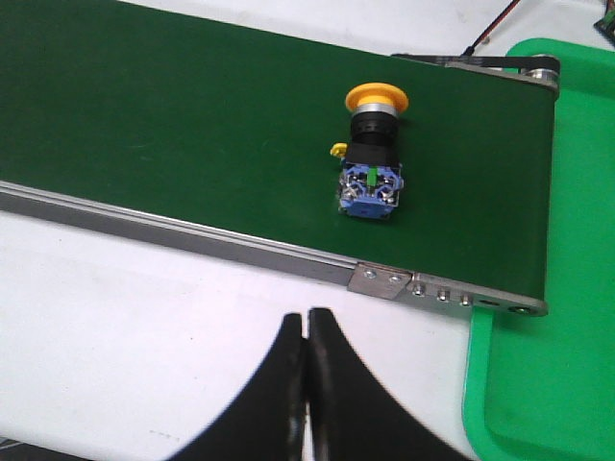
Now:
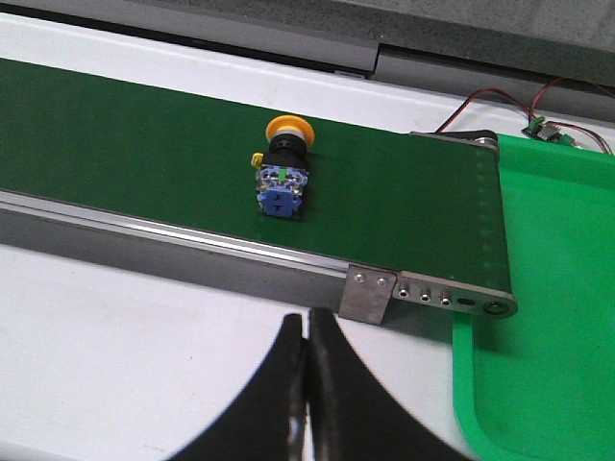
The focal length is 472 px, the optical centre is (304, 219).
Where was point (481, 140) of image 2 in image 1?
[539, 73]
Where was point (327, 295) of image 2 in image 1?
[334, 274]
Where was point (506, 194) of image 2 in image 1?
[560, 123]
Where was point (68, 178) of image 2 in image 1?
[28, 151]
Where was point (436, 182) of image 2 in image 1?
[472, 142]
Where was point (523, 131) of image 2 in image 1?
[595, 25]
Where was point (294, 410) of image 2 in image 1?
on the gripper
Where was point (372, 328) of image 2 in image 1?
[383, 303]
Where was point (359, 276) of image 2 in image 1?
[369, 273]
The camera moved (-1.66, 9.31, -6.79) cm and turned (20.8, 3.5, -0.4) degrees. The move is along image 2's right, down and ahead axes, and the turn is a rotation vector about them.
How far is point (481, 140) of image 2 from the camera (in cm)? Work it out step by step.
Match in image 1: (539, 73)
Lens distortion: small
Corrected for the turn = (539, 73) rotated by (-20.8, -3.5, 0.4) degrees = (495, 252)
Disparity in y = 252 - 140 = 112 px
Pixels from centre = 252 - 219 = 33 px
Depth = (focal length · move down - pixels from centre · move ahead) / disparity = (472 · 9.31 - 33 · (-6.79)) / 112 = (4394.32 - (-224.07)) / 112 = 4618.39 / 112 = 41.2 cm
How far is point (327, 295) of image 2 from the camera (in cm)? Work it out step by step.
Match in image 1: (334, 274)
Lens distortion: small
Corrected for the turn = (334, 274) rotated by (-20.8, -3.5, 0.4) degrees = (306, 464)
Disparity in y = 464 - 295 = 169 px
Pixels from centre = 464 - 219 = 245 px
Depth = (focal length · move down - pixels from centre · move ahead) / disparity = (472 · 9.31 - 245 · (-6.79)) / 169 = (4394.32 - (-1663.55)) / 169 = 6057.87 / 169 = 35.8 cm
